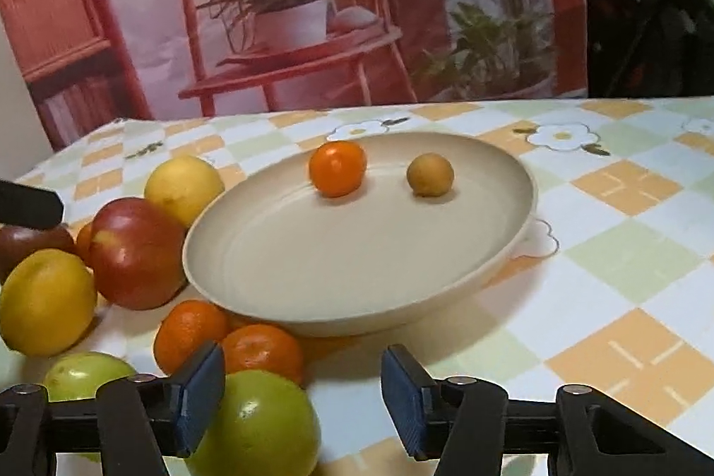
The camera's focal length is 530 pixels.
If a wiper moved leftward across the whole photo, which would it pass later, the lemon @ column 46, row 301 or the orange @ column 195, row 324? The lemon
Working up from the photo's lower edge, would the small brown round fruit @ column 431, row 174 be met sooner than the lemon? No
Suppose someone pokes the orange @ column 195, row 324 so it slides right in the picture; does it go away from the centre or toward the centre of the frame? Toward the centre
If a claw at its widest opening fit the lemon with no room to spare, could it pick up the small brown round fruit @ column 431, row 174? Yes
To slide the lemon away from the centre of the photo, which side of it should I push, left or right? Right
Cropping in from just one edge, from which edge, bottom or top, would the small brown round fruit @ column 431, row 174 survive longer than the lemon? Bottom
